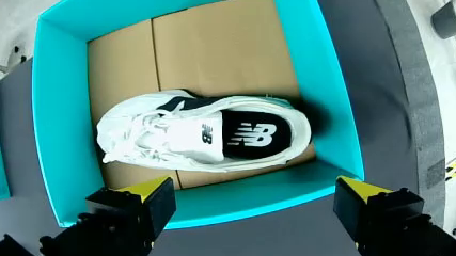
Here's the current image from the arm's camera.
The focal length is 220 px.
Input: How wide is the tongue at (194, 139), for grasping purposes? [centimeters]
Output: 4.4 cm.
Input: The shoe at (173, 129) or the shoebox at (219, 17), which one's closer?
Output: The shoe.
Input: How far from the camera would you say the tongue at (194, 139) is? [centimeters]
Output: 22.9 cm.
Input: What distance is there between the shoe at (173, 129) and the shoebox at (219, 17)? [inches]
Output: 7.9 in.
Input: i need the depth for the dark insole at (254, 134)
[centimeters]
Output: 27.9 cm.
